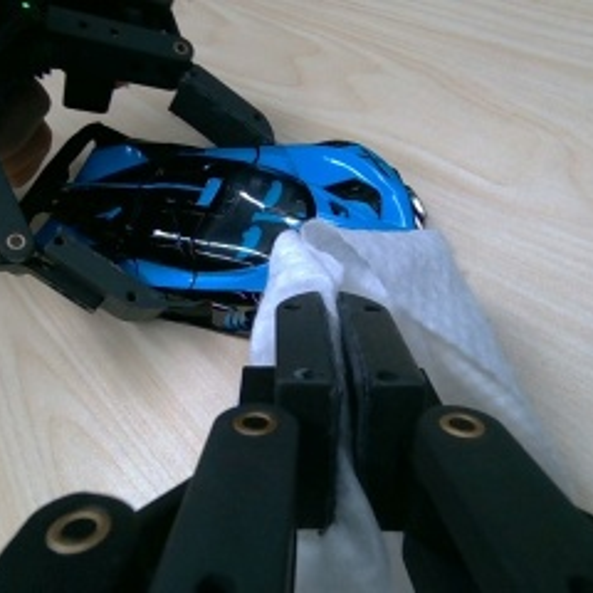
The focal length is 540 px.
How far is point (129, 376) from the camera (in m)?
0.184
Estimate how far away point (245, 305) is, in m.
0.169
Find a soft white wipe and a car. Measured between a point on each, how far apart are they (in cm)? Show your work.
Soft white wipe: at (389, 265), depth ≈ 12.6 cm
Car: at (176, 208), depth ≈ 18.1 cm
Gap across the image ≈ 6.4 cm
Depth gap = 18.1 - 12.6 = 5.5 cm
Distance = sqrt(gap across the image^2 + depth gap^2) = sqrt(6.4^2 + 5.5^2) = 8.4 cm
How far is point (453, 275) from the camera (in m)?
0.133
